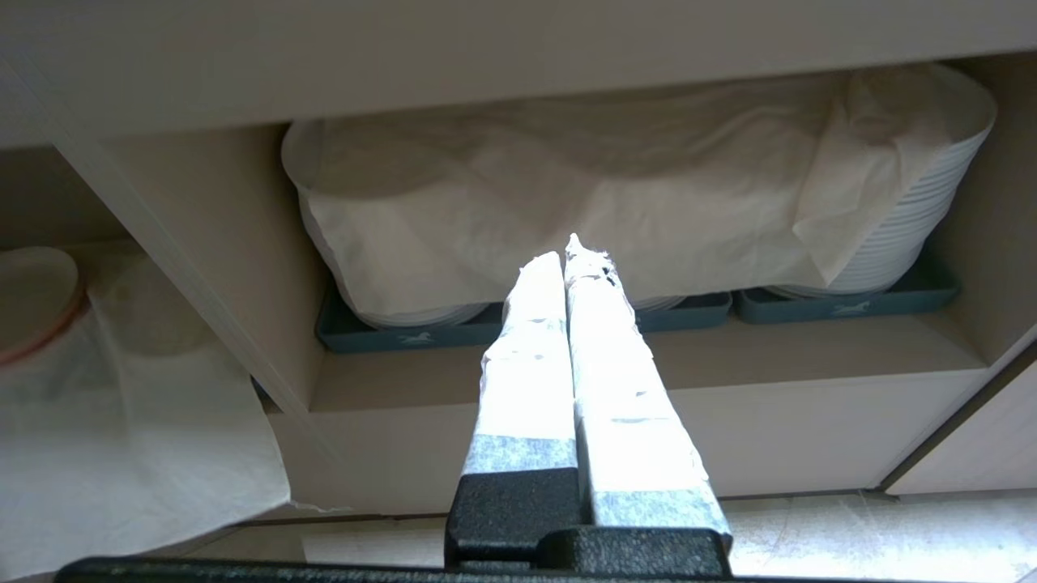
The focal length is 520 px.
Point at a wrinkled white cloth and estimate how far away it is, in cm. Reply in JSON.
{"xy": [732, 180], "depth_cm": 50.2}
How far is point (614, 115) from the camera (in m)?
0.553
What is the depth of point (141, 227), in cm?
40.5
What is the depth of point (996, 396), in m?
0.645
